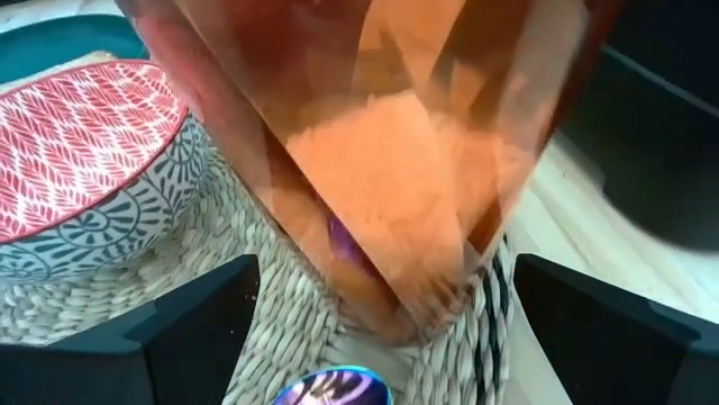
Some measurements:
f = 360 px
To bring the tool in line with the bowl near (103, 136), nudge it left.
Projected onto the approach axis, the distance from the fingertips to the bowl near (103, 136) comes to 11 centimetres.
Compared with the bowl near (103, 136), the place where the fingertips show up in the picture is lower.
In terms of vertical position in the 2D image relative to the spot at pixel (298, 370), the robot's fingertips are further up.
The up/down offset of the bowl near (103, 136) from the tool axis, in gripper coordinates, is 2 centimetres up.
